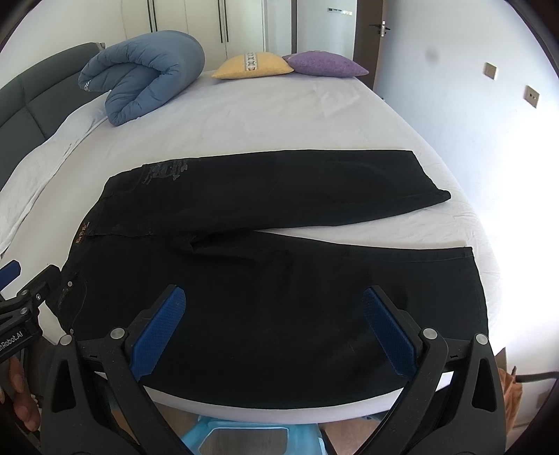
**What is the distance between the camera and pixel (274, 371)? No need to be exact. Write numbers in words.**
twenty-one centimetres

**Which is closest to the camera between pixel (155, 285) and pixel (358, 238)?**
pixel (155, 285)

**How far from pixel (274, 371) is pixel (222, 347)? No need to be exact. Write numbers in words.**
seven centimetres

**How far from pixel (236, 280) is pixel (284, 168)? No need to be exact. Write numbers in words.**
twenty-four centimetres

